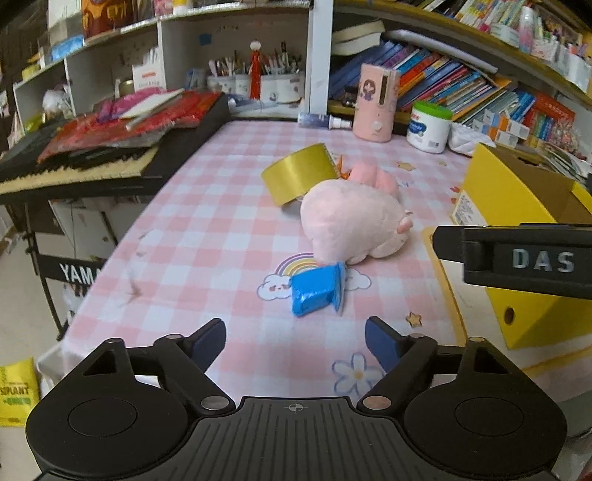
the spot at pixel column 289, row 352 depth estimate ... 20 cm
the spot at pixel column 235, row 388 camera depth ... 18 cm
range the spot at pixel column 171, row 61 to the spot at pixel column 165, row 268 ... 66 cm
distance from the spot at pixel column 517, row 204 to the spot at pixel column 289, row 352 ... 25 cm
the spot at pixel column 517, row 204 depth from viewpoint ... 20 cm
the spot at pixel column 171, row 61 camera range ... 57 cm
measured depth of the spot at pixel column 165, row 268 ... 26 cm
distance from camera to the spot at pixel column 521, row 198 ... 19 cm
